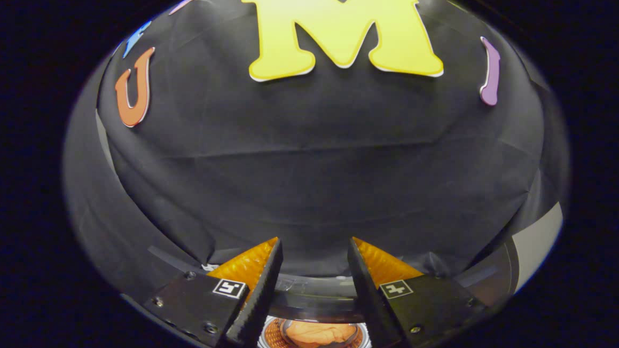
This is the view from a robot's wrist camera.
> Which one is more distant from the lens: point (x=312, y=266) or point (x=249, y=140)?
point (x=312, y=266)
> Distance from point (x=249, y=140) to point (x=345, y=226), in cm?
45.2 centimeters
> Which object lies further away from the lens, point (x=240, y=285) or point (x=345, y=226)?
point (x=345, y=226)
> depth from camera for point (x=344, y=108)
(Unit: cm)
30.2 centimeters
